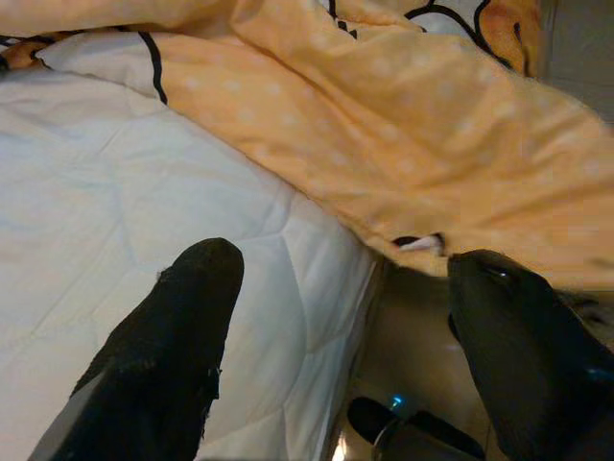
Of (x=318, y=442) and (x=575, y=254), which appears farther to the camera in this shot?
(x=318, y=442)

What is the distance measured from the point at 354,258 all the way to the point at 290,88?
5.23 inches

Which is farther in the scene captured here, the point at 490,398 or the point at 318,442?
the point at 318,442

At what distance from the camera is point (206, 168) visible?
0.27 meters

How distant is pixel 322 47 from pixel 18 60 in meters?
0.24

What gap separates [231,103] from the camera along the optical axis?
266mm

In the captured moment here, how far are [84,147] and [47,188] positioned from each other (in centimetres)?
3.7

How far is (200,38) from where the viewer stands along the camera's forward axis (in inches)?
10.58

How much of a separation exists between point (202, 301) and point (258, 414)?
0.617ft

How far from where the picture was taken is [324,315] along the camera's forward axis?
0.28 m

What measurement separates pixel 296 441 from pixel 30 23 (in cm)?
31.6

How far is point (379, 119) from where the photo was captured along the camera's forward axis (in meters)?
0.27

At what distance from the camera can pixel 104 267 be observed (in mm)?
236

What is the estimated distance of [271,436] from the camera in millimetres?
243

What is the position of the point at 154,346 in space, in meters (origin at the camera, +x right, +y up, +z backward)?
(-0.024, -0.018, -0.062)

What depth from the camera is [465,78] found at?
0.25 m

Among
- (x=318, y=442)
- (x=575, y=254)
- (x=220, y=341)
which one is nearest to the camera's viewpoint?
(x=220, y=341)

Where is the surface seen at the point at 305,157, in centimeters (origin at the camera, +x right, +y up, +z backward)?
(-0.3, 5.0, -26.8)

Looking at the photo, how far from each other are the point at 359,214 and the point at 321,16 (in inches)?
5.05

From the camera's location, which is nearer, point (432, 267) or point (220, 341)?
point (220, 341)

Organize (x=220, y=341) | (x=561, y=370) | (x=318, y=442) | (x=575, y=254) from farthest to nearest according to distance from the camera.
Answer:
1. (x=318, y=442)
2. (x=575, y=254)
3. (x=220, y=341)
4. (x=561, y=370)

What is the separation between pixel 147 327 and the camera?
2.59 inches

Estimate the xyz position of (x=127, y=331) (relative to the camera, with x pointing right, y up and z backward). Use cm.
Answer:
(-3.1, -1.7, -6.6)
